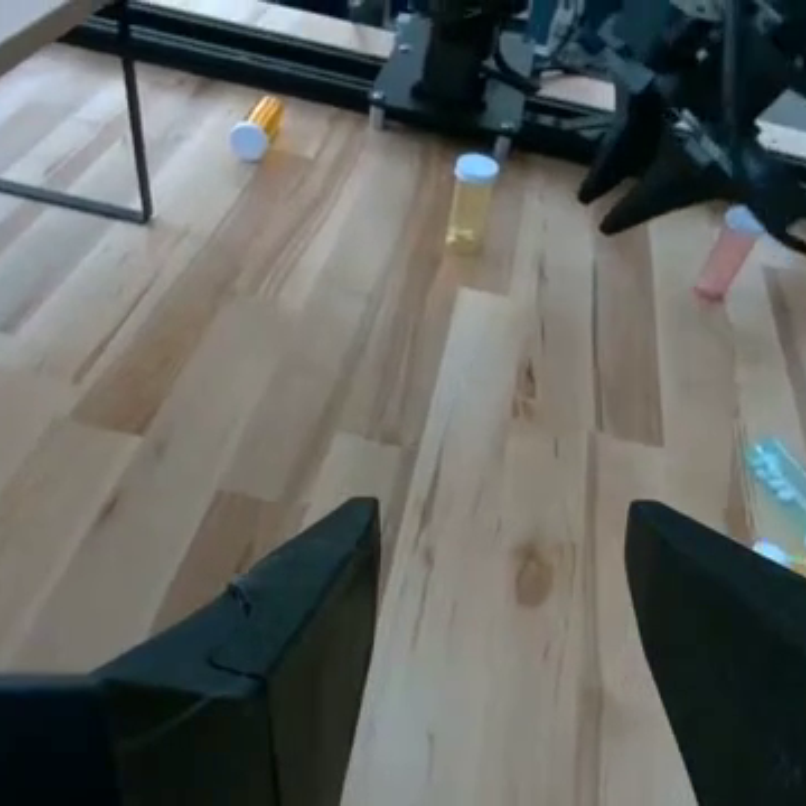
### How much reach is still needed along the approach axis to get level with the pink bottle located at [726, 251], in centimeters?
about 39.9 centimeters

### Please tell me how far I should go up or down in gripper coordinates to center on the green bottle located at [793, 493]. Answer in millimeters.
118 millimeters down

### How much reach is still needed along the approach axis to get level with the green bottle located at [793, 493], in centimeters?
about 25.0 centimeters

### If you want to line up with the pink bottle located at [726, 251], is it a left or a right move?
right

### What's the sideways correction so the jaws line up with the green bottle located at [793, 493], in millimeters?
172 millimeters to the right

